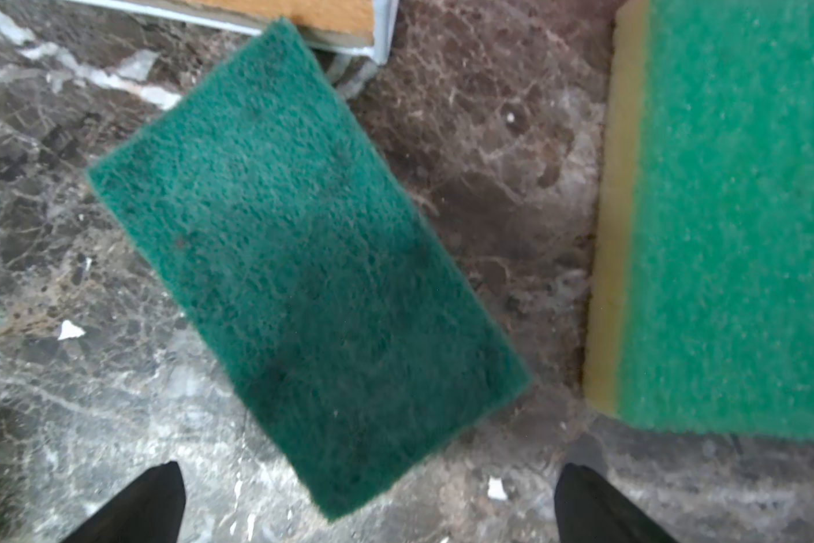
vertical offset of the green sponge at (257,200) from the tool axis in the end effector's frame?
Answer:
It's 0.054 meters up in the gripper's frame.
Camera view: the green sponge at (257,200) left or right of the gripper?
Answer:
Pretty sure it's left.
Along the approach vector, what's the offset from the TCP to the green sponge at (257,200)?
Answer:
About 0.043 meters.
